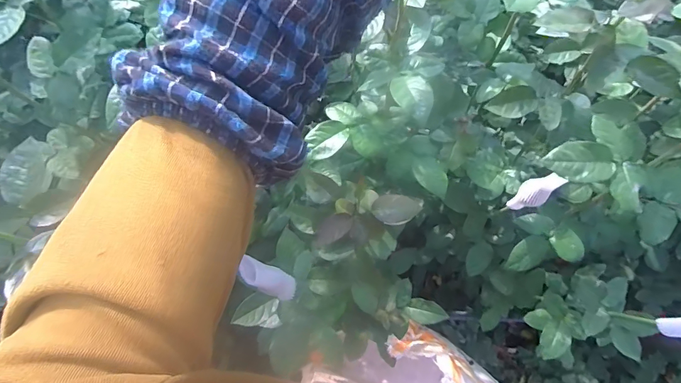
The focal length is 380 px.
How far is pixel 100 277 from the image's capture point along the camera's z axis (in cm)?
15.2

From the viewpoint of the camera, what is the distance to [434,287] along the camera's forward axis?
1110 millimetres

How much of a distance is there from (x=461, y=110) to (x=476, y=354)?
78.4 cm

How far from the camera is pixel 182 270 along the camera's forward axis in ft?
0.537

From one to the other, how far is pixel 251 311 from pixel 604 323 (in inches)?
15.25

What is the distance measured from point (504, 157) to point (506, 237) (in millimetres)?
118

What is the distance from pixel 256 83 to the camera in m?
0.185

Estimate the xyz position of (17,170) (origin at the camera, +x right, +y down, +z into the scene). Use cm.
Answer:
(-21.6, -1.4, 25.4)

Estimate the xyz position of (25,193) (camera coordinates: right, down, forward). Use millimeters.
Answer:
(-210, 1, 253)

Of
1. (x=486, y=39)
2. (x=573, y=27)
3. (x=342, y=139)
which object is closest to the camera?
(x=573, y=27)

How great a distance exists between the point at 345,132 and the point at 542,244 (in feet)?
0.910

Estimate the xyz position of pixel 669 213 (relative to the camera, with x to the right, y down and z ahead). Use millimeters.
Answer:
(326, 21, 376)

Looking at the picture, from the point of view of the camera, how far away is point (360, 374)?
0.655 m

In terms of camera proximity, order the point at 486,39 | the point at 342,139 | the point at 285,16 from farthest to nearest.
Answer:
the point at 486,39 → the point at 342,139 → the point at 285,16

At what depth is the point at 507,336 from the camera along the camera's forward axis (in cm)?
113.4

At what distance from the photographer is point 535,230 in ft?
1.521

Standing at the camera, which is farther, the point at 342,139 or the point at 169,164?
the point at 342,139

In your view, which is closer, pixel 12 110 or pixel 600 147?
pixel 600 147

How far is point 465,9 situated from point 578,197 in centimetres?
27.2

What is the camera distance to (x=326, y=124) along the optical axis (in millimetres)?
428

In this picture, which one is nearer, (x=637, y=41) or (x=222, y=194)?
(x=222, y=194)

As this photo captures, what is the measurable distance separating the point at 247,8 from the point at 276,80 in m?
0.034

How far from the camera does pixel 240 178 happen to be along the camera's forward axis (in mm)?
194
